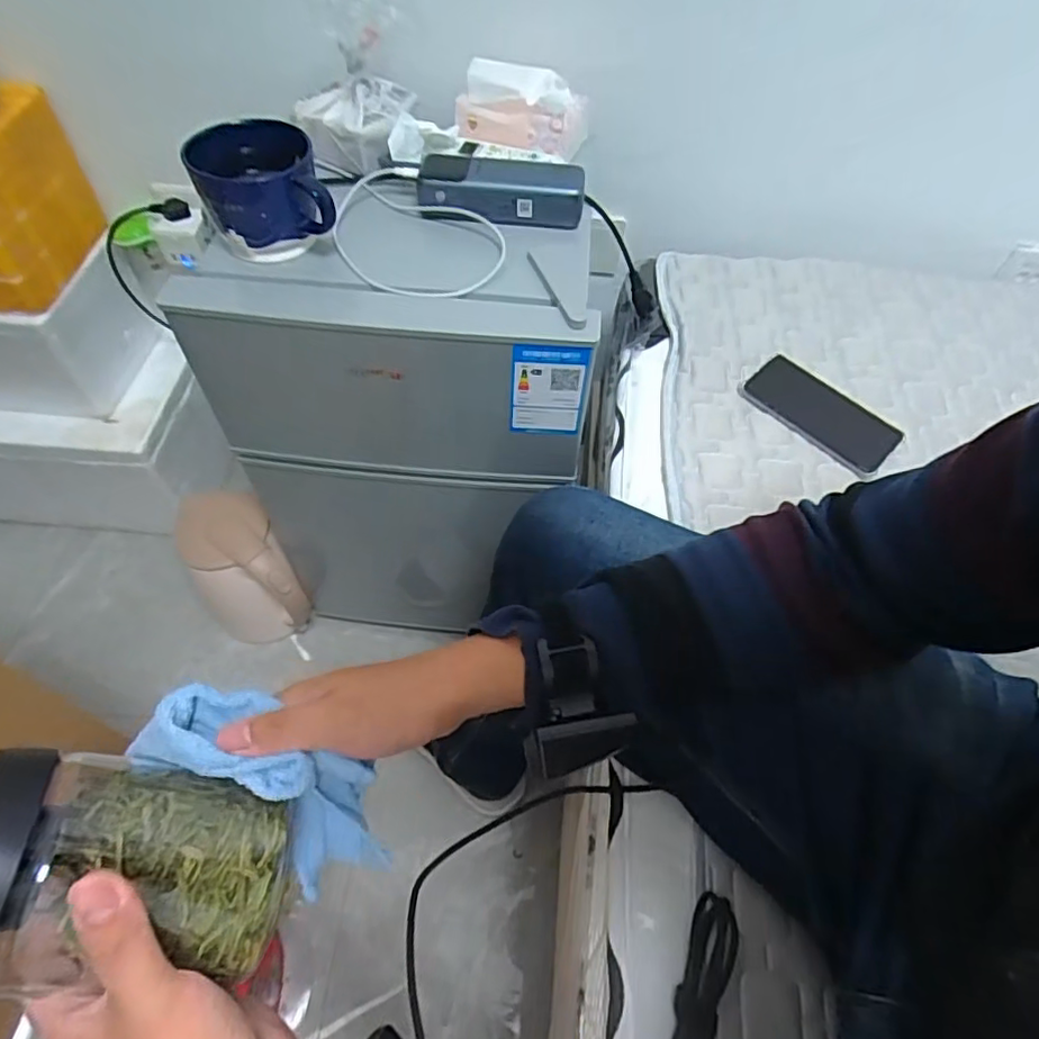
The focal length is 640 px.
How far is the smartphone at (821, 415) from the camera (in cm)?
68.0
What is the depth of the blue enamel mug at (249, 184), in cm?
56.6
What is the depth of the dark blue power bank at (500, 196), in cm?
61.2
